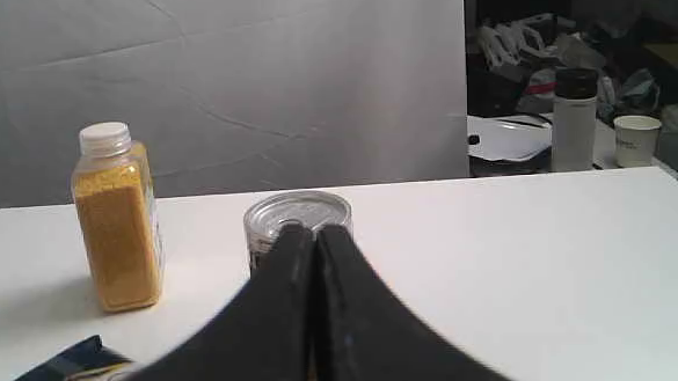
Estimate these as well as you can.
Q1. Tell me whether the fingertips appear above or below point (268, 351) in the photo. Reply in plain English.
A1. In the photo, the fingertips are above point (268, 351).

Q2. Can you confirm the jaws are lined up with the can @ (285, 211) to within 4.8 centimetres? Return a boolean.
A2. False

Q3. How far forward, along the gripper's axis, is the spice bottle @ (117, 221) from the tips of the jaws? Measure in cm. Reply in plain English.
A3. Along where the gripper points, the separation between its tips and the spice bottle @ (117, 221) is 33.0 centimetres.

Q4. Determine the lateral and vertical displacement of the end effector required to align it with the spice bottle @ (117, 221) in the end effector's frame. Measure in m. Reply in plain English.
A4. The sideways and vertical offset from the gripper's axis to the spice bottle @ (117, 221) is 0.157 metres left and 0.164 metres down.

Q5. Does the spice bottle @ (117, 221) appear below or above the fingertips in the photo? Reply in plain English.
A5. The spice bottle @ (117, 221) appears above the fingertips in the photo.

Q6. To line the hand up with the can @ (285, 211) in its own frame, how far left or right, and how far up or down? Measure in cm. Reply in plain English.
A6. The in-plane displacement from the gripper axis to the can @ (285, 211) amounts to 1.3 centimetres left and 11.8 centimetres down.

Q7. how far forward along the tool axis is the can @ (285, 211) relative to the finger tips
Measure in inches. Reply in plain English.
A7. For the fingertips to be even with the can @ (285, 211), the arm must advance 10.2 inches.

